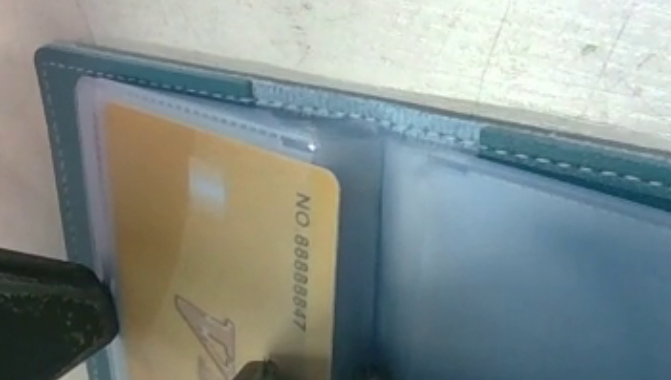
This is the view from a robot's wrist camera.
the spot at pixel column 587, row 321 distance from viewpoint (cm):
11.8
depth of the spot at pixel column 664, row 176 (cm):
10.8
depth at the spot at pixel column 169, row 211 (cm):
15.8
far object the spot at pixel column 224, row 291 vs the spot at pixel column 631, row 281:
spot at pixel column 224, row 291
the spot at pixel column 50, row 338 ↔ the spot at pixel column 190, row 119 distance (cm):
5.6
d(the spot at pixel column 224, row 291, the spot at pixel column 631, row 281) (cm):
7.3
range to the spot at pixel column 190, row 119 (cm):
14.8
